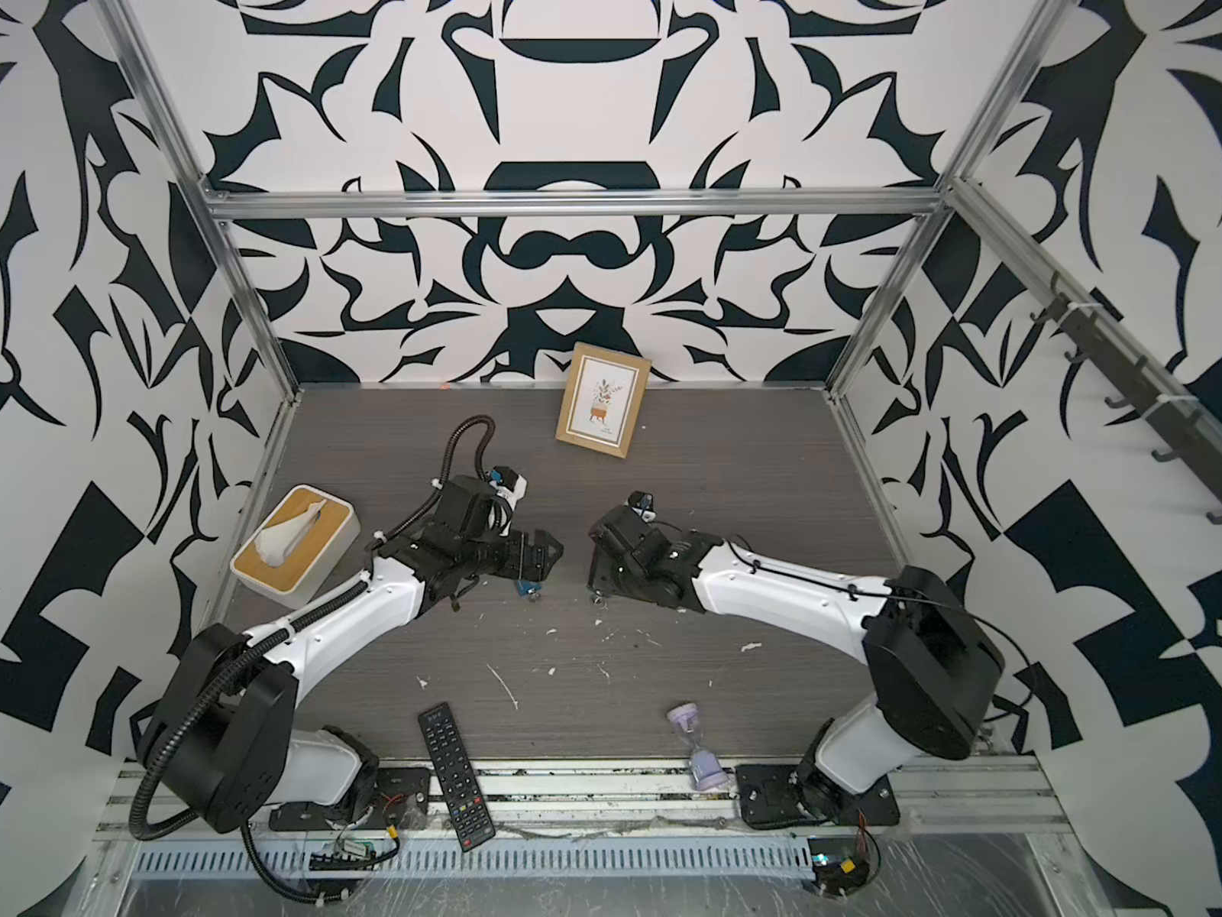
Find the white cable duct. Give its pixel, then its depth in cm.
(195, 857), 71.4 cm
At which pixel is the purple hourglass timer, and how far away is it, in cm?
(708, 776), 74.7 cm
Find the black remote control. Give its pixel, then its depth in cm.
(470, 818), 73.0 cm
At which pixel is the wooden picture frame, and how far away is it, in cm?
(602, 396), 109.7 cm
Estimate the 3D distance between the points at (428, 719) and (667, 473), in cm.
59.7
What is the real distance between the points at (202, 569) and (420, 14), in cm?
87.1
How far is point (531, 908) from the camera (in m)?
0.688
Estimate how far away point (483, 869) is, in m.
0.711
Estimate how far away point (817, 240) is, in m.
1.034
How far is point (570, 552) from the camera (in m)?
0.833
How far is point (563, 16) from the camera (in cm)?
77.0
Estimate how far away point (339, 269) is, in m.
1.064
